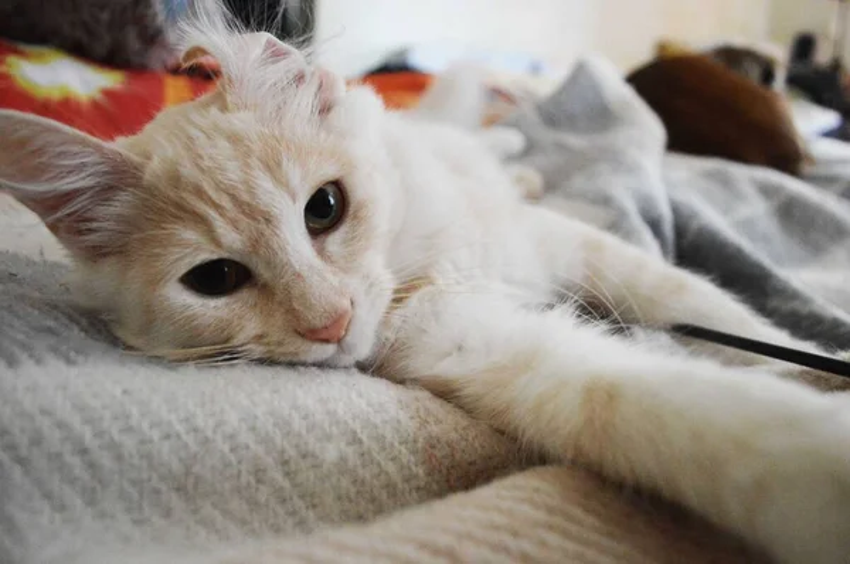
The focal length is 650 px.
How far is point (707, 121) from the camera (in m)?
0.51
